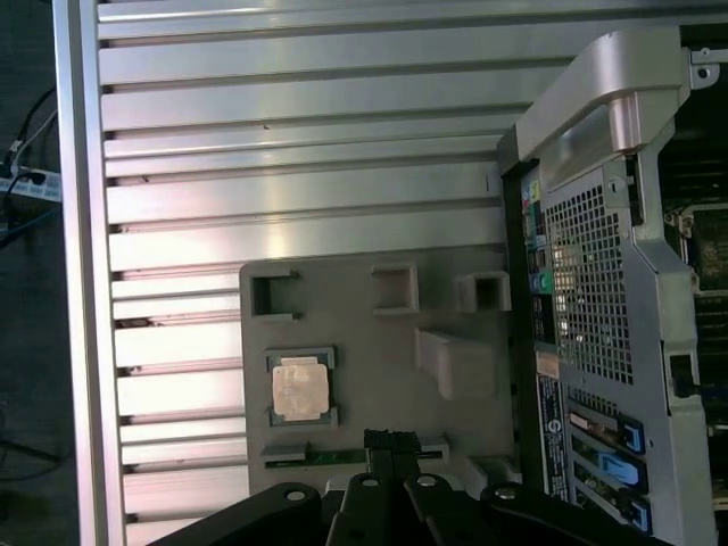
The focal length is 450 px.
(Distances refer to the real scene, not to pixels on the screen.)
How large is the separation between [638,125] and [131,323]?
0.38 meters

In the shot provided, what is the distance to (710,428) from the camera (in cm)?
29.4

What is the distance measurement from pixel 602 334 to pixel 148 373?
33.9 centimetres

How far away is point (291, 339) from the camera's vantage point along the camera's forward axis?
1.200 ft

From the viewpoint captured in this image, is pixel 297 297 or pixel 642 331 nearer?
pixel 642 331

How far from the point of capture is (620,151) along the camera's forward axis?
0.23 m

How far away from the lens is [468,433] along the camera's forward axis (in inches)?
14.44

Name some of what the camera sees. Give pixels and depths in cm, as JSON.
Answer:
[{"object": "cpu", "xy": [300, 388], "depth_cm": 34.9}]

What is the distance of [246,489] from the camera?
366mm

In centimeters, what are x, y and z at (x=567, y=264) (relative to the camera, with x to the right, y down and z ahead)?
(13.5, -0.9, 29.7)

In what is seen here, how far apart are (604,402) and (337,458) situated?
0.20m

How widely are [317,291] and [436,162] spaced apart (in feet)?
0.49

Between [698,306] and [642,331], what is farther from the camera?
[698,306]

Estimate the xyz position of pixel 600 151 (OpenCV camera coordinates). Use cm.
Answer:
(13.1, -7.0, 24.7)

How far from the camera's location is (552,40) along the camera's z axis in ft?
1.27

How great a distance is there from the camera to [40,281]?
3.842 feet

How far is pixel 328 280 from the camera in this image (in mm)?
368

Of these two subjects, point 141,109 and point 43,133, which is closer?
point 141,109
